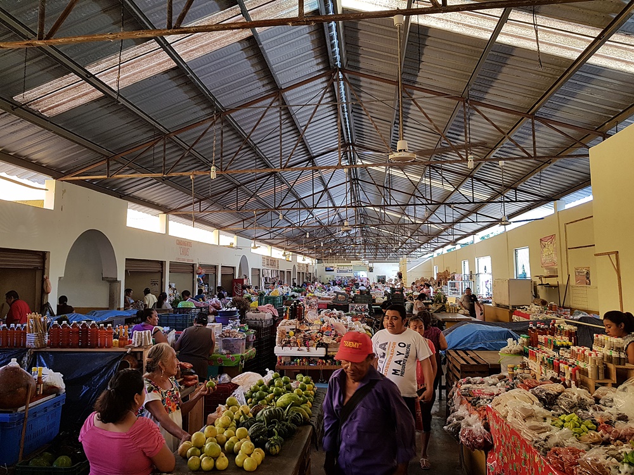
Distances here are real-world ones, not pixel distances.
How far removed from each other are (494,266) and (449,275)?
809cm

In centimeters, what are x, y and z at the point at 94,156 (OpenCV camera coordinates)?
(-525, -191, 948)

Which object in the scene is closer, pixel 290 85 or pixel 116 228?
pixel 290 85

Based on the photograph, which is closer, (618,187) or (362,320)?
(618,187)

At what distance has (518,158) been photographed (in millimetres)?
8211

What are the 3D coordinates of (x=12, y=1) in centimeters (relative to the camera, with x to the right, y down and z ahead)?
(-364, -283, 480)

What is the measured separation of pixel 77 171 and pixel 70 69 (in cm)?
393

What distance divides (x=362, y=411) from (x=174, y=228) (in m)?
14.8

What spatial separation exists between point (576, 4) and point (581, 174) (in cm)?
692

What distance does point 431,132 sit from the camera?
10.4 metres

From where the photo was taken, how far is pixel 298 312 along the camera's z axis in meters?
8.12

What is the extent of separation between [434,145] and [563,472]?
999cm

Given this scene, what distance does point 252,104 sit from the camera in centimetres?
930

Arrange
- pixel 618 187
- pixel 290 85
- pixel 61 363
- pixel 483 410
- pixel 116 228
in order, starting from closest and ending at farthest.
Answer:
pixel 483 410, pixel 61 363, pixel 618 187, pixel 290 85, pixel 116 228

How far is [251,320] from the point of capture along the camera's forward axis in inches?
337

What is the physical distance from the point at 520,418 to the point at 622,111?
6.69m

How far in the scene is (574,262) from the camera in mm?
10734

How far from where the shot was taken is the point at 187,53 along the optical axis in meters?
6.73

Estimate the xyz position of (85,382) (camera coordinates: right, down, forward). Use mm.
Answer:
(-2658, 1673, 4613)

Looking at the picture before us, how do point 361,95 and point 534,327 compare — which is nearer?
point 534,327

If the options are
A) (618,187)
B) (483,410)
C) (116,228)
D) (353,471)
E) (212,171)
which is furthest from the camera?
(116,228)

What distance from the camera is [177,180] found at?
12.6 metres

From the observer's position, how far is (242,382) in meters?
4.19
